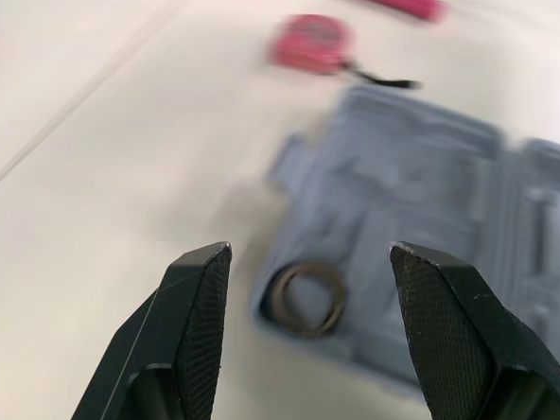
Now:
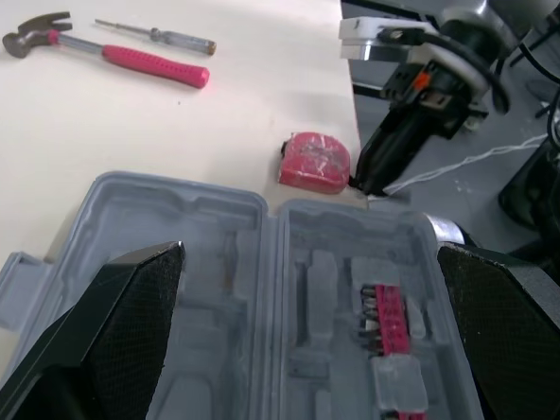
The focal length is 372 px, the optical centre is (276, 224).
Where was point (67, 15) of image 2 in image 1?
out of view
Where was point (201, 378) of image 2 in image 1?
hidden
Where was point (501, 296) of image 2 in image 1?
on the gripper
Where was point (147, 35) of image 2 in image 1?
out of view
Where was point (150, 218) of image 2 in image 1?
[387, 133]
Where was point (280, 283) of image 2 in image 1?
[520, 214]
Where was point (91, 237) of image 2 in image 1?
[337, 140]
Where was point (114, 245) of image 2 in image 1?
[356, 150]
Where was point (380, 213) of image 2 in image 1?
out of view
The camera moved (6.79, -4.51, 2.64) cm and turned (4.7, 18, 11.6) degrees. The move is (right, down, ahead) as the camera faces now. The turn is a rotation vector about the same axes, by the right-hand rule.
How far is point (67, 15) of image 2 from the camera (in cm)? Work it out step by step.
Same point in image 1: out of view, so can't triangulate
Depth by eye ≈ 37.1 cm
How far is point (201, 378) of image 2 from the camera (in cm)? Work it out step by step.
Same point in image 1: hidden, so can't triangulate
Depth by eye ≈ 19.9 cm
